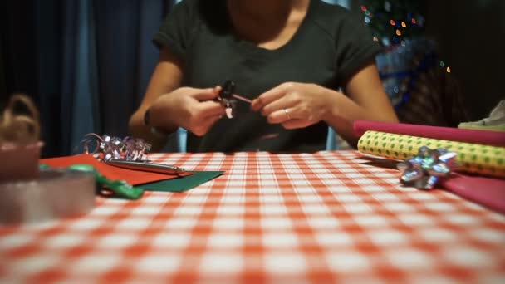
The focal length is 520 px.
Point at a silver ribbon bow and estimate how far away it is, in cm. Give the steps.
Position in the image: (426, 167)
Opposite edges: (399, 178), (456, 154)
Apparent size = √((456 − 399)² + (178 − 154)²) = 62 px
Real size ≈ 7.9 cm
Distance from the camera = focal length × real size / apparent size = 520 × 7.9 / 62 = 66.3 cm
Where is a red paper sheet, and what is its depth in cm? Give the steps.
Position in the image: (109, 168)
Opposite edges: (39, 160), (190, 173)
Apparent size = √((190 − 39)² + (173 − 160)²) = 152 px
Real size ≈ 20.7 cm
Distance from the camera = focal length × real size / apparent size = 520 × 20.7 / 152 = 70.8 cm
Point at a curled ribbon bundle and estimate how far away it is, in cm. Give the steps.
Position in the image: (116, 148)
Opposite edges: (83, 144), (149, 151)
Apparent size = √((149 − 83)² + (151 − 144)²) = 66 px
Real size ≈ 10.6 cm
Distance from the camera = focal length × real size / apparent size = 520 × 10.6 / 66 = 83.5 cm
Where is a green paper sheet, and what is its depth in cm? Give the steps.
Position in the image: (182, 182)
Opposite edges: (137, 186), (223, 173)
Apparent size = √((223 − 137)² + (186 − 173)²) = 87 px
Real size ≈ 11.5 cm
Distance from the camera = focal length × real size / apparent size = 520 × 11.5 / 87 = 68.7 cm
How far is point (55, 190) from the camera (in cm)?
52.7
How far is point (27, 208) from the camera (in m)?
0.521
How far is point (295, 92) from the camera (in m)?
1.072
